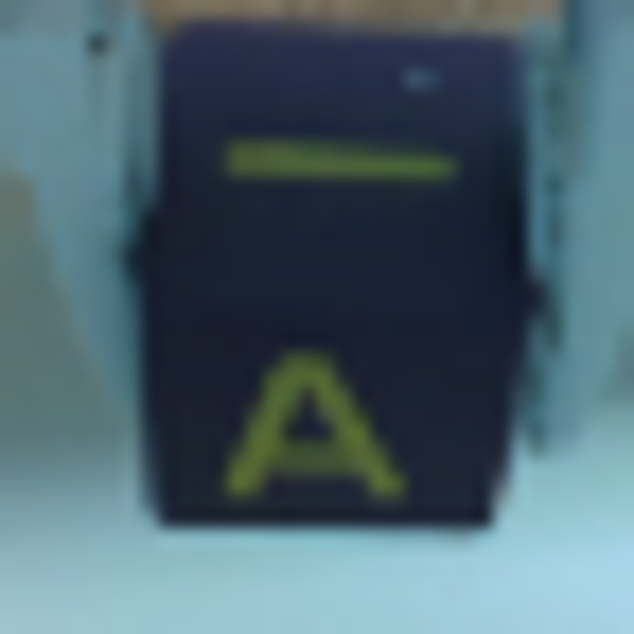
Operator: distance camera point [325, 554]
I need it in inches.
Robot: 12.1 in
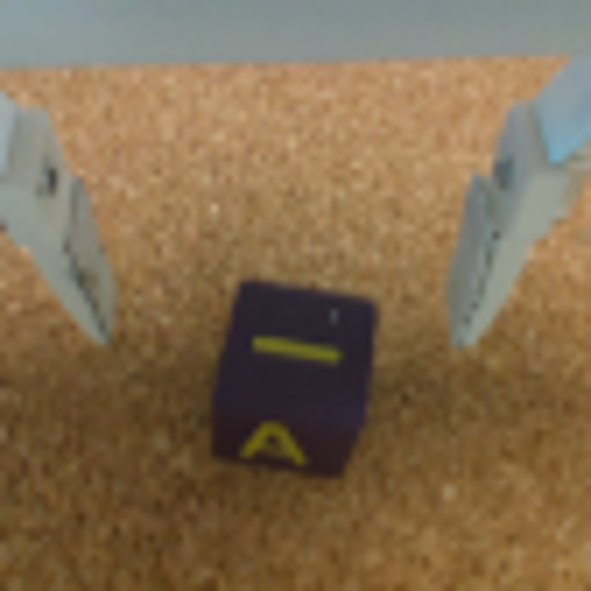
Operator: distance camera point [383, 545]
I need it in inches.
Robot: 7.2 in
